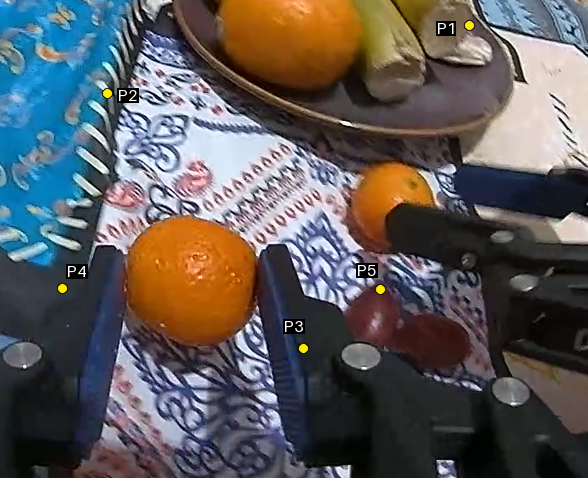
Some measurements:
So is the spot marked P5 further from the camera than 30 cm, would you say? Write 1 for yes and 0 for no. 0
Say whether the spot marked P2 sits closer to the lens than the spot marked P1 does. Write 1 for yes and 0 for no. 1
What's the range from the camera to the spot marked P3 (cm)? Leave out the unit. 9.0
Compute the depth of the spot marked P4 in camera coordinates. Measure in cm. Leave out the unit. 13.8
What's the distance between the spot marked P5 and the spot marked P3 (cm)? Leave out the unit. 10.1
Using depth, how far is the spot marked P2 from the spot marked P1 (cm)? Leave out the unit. 17.6
